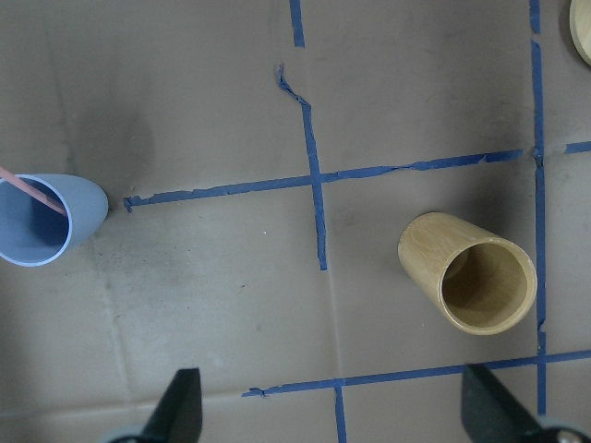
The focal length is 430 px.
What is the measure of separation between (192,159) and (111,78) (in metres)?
0.114

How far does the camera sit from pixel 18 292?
477 millimetres

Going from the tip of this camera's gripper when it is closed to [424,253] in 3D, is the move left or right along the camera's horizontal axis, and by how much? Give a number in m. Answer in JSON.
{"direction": "right", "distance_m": 0.100}

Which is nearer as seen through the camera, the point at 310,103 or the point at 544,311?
the point at 310,103

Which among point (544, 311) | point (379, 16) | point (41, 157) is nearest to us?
point (379, 16)

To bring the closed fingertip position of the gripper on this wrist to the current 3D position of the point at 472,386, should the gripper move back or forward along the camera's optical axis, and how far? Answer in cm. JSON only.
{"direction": "back", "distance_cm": 2.2}

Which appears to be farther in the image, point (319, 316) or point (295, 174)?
point (319, 316)

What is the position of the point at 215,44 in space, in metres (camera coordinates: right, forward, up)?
(-0.086, 0.428, 0.174)

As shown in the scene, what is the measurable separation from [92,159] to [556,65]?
488 millimetres

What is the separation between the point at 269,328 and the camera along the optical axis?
48.4 centimetres

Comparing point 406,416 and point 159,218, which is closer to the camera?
point 159,218

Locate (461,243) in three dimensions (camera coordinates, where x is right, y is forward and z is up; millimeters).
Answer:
(128, 342, -20)

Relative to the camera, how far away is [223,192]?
45.5 centimetres

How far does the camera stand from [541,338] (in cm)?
48.6

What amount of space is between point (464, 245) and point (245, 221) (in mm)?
227

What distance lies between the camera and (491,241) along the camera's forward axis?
1.103ft

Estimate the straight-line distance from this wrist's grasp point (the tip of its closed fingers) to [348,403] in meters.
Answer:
0.379

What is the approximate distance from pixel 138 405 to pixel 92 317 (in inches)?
4.71

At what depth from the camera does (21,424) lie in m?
0.509

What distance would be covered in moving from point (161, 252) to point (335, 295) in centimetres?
19.8

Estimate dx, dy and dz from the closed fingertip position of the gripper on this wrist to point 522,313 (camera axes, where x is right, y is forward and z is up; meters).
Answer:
(0.168, 0.186, -0.017)

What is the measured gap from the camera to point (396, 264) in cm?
47.0

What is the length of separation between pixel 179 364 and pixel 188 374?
1.264 ft

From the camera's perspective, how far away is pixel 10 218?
385mm

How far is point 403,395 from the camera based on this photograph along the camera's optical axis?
499 millimetres

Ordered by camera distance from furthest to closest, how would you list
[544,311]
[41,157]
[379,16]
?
[544,311] > [41,157] > [379,16]

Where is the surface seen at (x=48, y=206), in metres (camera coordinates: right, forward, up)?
(-0.234, 0.395, 0.011)
